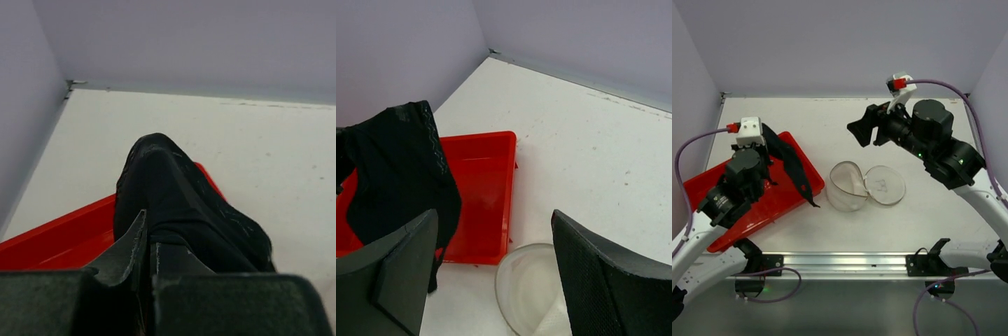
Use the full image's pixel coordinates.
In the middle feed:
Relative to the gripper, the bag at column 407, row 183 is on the left.
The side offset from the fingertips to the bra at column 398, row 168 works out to 0.12m to the left.
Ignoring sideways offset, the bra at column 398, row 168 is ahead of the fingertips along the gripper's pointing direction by 0.15m.
